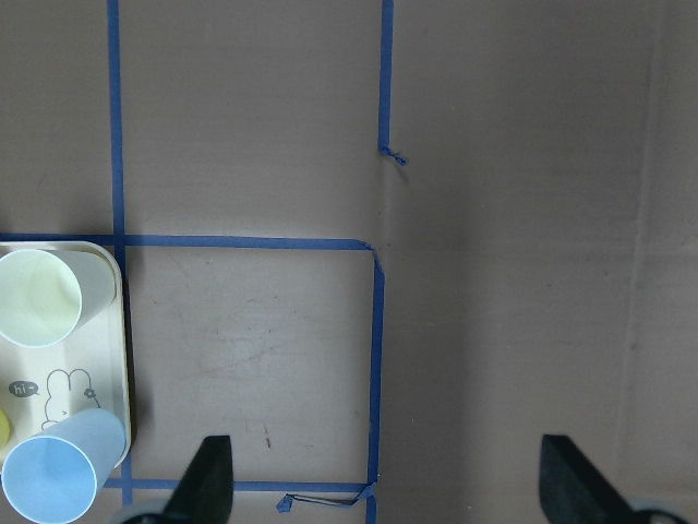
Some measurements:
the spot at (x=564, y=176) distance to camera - 46.3cm
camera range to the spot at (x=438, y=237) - 46.9cm
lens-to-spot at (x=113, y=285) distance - 46.1cm
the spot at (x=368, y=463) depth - 49.6cm
